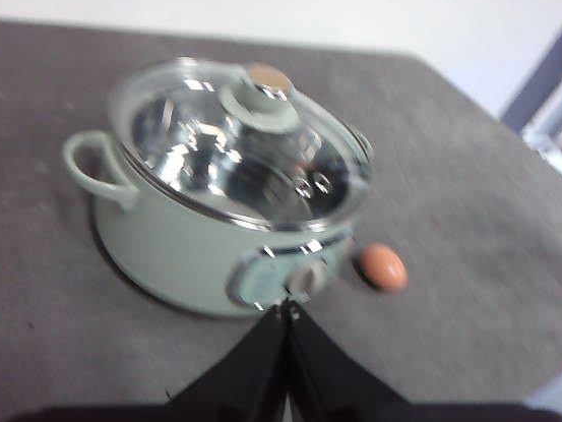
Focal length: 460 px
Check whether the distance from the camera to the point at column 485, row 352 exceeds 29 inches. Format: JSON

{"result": false}

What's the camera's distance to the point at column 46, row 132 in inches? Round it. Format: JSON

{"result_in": 21}

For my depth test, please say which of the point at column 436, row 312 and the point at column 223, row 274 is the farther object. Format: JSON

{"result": "point at column 436, row 312"}

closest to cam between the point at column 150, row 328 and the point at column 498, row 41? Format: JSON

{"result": "point at column 150, row 328"}

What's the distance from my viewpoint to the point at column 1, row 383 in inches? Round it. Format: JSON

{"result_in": 13}

